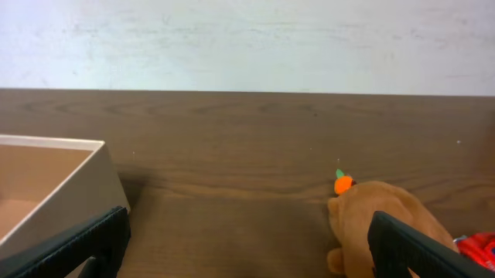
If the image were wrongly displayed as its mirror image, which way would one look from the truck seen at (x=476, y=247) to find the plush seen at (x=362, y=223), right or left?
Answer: Right.
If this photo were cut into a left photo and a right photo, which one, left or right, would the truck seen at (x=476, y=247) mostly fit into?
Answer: Right.
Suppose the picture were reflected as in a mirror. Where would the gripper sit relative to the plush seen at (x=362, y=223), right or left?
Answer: Right.
